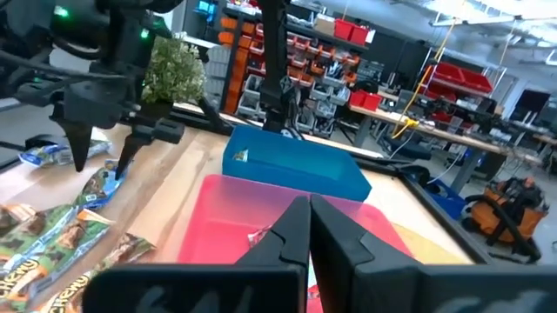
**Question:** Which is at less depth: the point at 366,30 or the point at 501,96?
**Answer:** the point at 366,30

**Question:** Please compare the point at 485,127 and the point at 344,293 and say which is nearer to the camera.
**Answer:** the point at 344,293

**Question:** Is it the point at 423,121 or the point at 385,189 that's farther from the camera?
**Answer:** the point at 423,121

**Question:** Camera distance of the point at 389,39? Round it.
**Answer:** 3.9 m

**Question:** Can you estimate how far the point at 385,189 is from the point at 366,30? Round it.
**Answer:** 1.8 m

